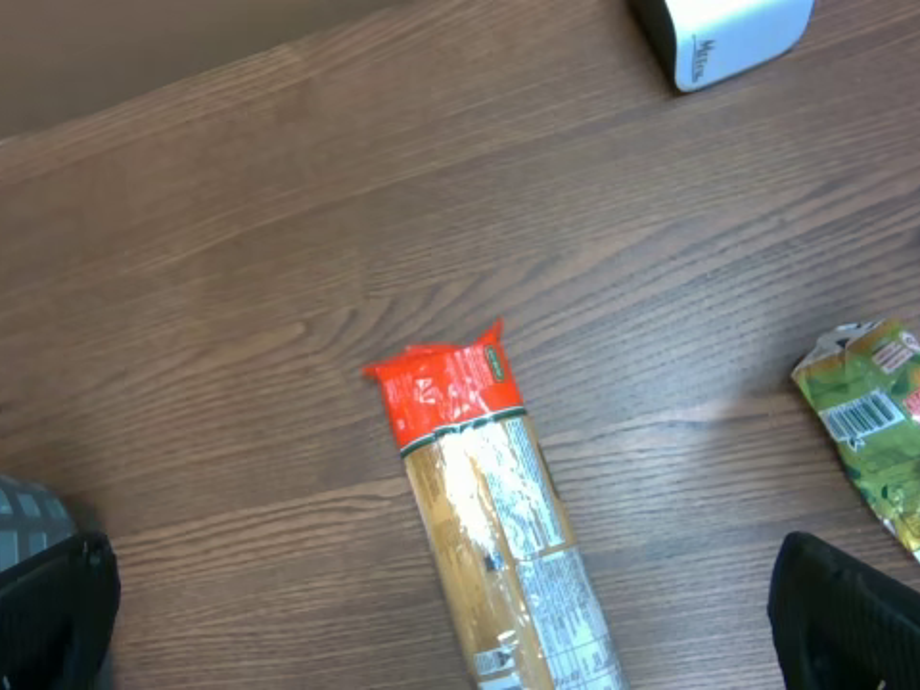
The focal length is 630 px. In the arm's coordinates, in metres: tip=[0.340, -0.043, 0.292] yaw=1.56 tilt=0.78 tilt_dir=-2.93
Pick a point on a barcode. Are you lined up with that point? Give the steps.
Barcode: at (859, 418)
Going straight down, the gripper lands at: (533, 548)
Gap right in the image ≈ 0.169 m
Gap up in the image ≈ 0.065 m
Image right, in the arm's axes = (cos(yaw), sin(yaw)) = (cos(1.56), sin(1.56)) = (0.011, 1.000)
Image up, in the arm's axes = (-sin(yaw), cos(yaw)) = (-1.000, 0.011)
Move = gap right · image right + gap up · image up = 0.169 · (0.011, 1.000) + 0.065 · (-1.000, 0.011) = (-0.063, 0.170) m
New position = tip + move = (0.340, -0.043) + (-0.063, 0.170) = (0.277, 0.127) m
Distance to move = √((-0.063)² + 0.170²) = 0.181 m
Lined up (within 0.02 m)? 0.181 ≥ 0.02, so no
